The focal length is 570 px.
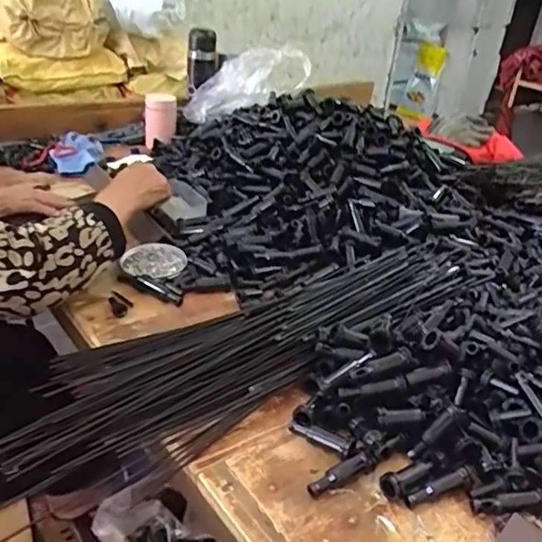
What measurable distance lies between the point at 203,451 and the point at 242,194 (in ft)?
1.658

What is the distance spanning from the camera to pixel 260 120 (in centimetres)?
107.1

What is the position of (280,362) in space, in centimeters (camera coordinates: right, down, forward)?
(1.0, 9.8, 61.9)

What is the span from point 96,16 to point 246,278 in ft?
5.849

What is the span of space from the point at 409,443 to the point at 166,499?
69.0 cm

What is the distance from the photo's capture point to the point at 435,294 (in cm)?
70.6

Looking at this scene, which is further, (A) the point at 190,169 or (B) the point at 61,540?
(B) the point at 61,540

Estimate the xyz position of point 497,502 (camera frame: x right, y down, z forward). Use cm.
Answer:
(19.7, 20.2, 49.9)

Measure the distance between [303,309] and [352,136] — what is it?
0.431 meters

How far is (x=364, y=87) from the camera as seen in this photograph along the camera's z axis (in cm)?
155.5

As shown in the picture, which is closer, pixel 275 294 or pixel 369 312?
pixel 369 312

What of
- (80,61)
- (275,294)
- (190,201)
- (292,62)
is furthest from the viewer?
(80,61)

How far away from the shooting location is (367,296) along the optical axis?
0.695 meters

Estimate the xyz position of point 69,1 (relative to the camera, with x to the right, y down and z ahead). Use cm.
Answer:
(-72.4, -96.7, 206.1)

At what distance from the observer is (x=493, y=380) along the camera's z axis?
56.8 cm

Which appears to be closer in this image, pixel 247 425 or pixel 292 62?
pixel 247 425

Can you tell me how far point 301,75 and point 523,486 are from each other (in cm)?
91.4

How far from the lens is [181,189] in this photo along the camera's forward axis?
0.968 m

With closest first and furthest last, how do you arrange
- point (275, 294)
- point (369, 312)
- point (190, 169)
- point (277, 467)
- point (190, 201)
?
point (277, 467) → point (369, 312) → point (275, 294) → point (190, 201) → point (190, 169)

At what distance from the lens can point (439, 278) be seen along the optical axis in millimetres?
732

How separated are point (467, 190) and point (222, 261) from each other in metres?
0.474

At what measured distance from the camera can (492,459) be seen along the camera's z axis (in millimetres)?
529

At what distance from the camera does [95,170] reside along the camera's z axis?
109.7 centimetres
